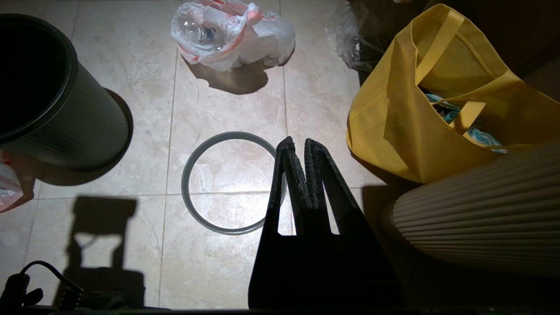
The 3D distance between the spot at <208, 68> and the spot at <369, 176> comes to 21 inches.
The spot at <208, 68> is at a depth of 31 inches.
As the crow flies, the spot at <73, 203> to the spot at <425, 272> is 34 inches.
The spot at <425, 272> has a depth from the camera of 26 inches.
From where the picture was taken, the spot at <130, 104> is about 30 inches away.
